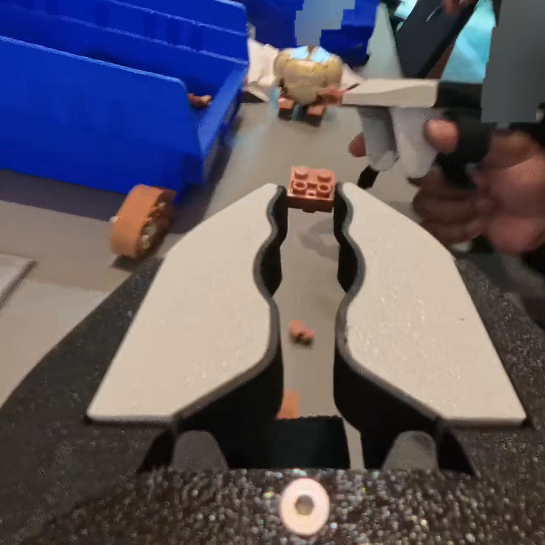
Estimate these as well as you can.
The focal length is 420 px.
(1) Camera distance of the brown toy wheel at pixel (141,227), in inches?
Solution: 9.9
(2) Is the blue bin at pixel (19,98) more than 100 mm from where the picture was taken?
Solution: yes
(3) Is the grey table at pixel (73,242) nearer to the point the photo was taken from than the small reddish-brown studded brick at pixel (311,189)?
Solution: no
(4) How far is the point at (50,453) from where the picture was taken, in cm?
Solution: 6.4
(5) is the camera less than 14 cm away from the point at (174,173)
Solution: no
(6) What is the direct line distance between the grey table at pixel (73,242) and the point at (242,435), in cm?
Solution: 23.5
